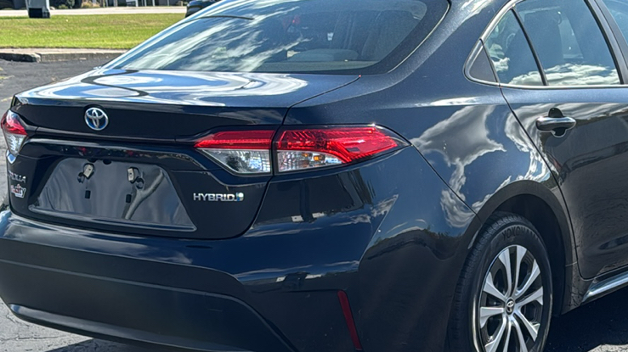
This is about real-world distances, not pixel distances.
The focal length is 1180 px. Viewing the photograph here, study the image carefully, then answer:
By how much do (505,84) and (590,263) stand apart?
0.89 meters

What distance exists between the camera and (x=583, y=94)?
4.86 m

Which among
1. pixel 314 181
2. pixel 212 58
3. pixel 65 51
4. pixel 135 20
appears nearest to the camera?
pixel 314 181

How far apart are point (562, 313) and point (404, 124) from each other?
1256mm

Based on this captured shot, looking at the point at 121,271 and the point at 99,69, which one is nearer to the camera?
the point at 121,271

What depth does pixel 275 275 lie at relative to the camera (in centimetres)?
384

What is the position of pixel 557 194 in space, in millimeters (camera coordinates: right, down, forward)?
(957, 72, 4568)

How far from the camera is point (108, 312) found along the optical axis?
164 inches

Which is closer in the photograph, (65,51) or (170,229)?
(170,229)

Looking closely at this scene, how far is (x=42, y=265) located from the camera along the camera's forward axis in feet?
14.1

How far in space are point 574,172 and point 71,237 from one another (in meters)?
1.95

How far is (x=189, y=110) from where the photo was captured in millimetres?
3933

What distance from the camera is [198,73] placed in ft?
14.7

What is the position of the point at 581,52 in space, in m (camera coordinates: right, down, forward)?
(1.16, -0.54, 5.06)

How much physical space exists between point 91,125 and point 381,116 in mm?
998

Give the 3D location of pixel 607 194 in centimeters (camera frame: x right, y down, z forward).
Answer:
(124, 8, 489)

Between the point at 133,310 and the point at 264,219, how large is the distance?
589 mm

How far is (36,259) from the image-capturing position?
4.32 meters

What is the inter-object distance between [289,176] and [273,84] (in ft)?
1.49

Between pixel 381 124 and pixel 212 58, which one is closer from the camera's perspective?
pixel 381 124

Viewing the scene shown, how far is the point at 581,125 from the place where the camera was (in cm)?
474

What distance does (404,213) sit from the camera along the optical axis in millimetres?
3946

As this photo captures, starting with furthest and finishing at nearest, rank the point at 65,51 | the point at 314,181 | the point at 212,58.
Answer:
the point at 65,51
the point at 212,58
the point at 314,181
